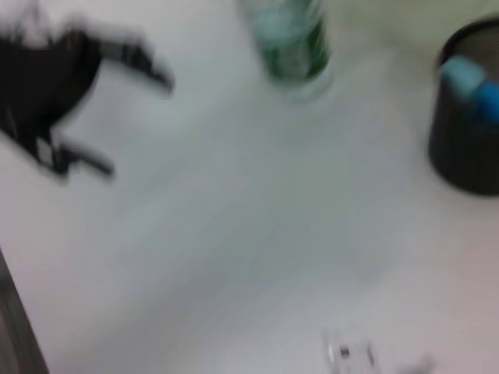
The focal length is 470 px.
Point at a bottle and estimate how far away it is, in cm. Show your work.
Position in the image: (288, 30)
Edge pixels: (259, 52), (326, 41)
Apparent size = sqrt((326 - 259)**2 + (52 - 41)**2) = 68 px
True size ~ 5.2 cm
Depth = focal length * true size / apparent size = 470 * 5.2 / 68 = 35.9 cm
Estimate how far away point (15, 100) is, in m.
0.296
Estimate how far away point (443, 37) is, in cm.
40.5
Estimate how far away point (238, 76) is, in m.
0.440
